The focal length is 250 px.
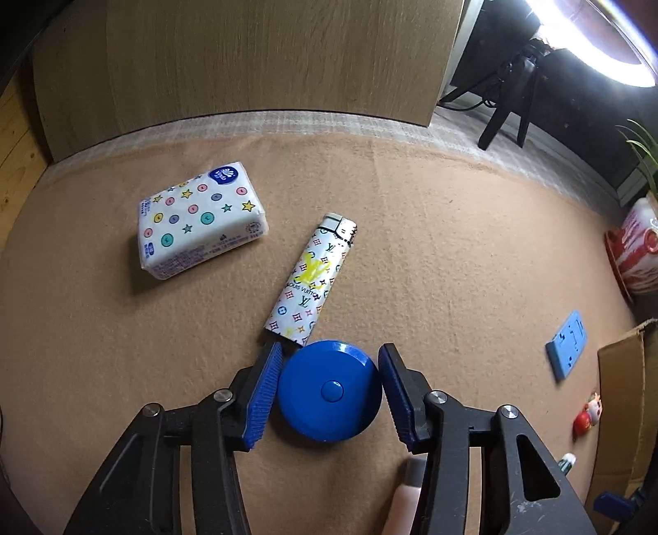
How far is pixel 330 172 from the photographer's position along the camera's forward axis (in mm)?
184

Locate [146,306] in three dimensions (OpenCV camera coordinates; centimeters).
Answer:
(-11.3, 1.6, 12.5)

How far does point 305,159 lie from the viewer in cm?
18.7

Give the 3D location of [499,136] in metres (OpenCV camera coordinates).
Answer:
(0.269, -0.230, 0.288)

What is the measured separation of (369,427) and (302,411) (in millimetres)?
39

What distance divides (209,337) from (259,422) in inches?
2.55

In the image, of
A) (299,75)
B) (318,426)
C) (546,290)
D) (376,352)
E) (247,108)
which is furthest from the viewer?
(247,108)

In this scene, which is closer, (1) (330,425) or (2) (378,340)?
(1) (330,425)

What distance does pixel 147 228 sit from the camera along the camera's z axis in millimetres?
116

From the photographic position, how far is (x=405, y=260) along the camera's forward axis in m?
0.159

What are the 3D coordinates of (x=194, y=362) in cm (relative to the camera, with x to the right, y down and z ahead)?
(-7.4, 4.4, 11.7)

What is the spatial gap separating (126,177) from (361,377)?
0.254 metres

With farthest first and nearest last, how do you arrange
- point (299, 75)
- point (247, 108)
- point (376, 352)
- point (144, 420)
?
1. point (247, 108)
2. point (299, 75)
3. point (376, 352)
4. point (144, 420)

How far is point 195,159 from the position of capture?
0.582ft

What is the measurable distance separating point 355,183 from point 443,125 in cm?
19.4

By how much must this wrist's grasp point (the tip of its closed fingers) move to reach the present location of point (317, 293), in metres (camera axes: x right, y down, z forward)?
(-0.007, -0.028, 0.001)

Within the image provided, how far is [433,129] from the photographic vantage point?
0.248 m

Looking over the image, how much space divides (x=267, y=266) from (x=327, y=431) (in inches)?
3.78

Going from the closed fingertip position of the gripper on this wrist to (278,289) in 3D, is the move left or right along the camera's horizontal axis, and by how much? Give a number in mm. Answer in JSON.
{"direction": "left", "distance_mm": 29}

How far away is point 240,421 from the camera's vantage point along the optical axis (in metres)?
0.068

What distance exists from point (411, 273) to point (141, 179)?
23.5 cm

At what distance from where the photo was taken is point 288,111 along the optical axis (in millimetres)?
226

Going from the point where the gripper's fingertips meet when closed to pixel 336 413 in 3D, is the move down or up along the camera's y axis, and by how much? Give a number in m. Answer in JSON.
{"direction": "down", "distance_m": 0.024}

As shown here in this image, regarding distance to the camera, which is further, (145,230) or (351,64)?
(351,64)

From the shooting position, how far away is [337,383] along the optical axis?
4.15 inches

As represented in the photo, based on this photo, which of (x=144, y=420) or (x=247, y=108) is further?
(x=247, y=108)

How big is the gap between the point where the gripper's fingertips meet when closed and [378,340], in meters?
0.027
